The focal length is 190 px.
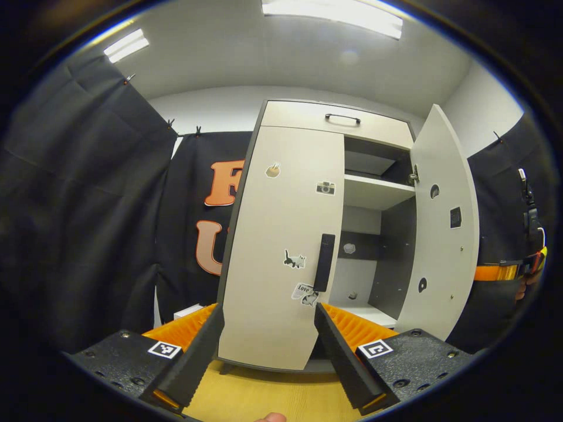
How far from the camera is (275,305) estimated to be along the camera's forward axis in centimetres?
41.1

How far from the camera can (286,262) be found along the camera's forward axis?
440 mm

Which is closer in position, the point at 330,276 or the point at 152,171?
the point at 330,276

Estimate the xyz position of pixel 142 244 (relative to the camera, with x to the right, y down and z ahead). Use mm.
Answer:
(-804, 221, 854)

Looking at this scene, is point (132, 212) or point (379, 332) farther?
point (132, 212)

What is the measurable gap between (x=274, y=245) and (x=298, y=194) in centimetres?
15.8

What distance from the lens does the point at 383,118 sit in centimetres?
52.4

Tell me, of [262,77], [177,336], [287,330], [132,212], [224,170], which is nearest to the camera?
[177,336]

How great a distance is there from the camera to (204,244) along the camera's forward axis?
1018 mm

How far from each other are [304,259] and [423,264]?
0.326 metres

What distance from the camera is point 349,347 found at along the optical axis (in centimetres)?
7.2

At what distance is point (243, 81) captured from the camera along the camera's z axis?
80.42 inches

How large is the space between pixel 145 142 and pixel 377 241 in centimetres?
144.6

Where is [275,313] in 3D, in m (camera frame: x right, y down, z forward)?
(-0.010, 0.291, 0.406)

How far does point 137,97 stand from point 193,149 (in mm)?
629

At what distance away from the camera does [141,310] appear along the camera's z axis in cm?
70.6

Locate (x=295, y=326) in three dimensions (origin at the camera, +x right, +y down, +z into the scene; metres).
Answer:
(0.042, 0.335, 0.394)

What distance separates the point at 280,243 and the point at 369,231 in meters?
0.494

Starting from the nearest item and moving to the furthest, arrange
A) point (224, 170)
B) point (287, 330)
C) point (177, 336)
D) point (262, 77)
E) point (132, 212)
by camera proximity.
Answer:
point (177, 336)
point (287, 330)
point (132, 212)
point (224, 170)
point (262, 77)

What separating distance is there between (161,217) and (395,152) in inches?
50.32

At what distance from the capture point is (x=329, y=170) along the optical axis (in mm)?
494

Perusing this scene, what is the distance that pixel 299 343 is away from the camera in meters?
0.377

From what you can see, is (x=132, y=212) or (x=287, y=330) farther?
(x=132, y=212)
